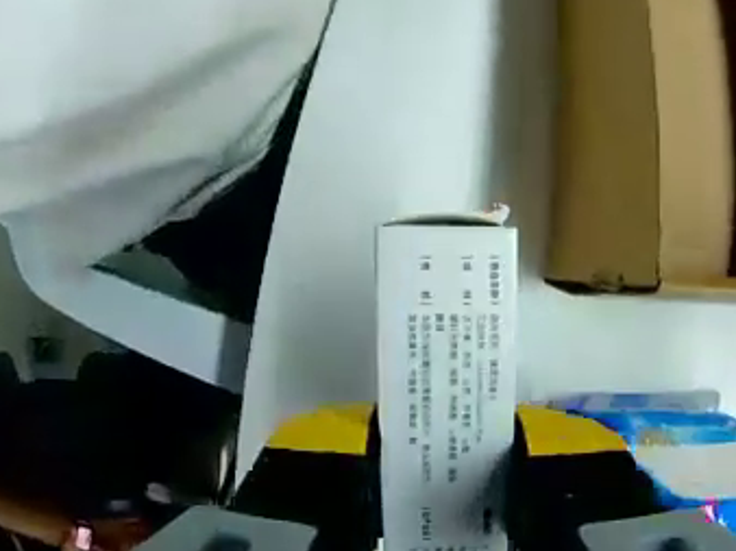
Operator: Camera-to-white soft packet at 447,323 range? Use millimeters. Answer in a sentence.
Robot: The white soft packet at 447,323 sits about 89 mm away.
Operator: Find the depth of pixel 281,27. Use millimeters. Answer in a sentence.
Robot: The camera is 209 mm from pixel 281,27.
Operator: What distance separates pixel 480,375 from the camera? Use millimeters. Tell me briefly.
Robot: Somewhere near 89 mm.
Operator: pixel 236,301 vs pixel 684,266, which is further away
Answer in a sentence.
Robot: I'd go with pixel 236,301.
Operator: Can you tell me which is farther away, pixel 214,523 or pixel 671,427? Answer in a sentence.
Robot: Pixel 671,427 lies farther out.
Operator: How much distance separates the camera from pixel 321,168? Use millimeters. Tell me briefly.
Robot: Roughly 205 mm from the viewpoint.
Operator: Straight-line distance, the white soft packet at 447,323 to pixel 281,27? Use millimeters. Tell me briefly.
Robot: Best guess: 191 mm.
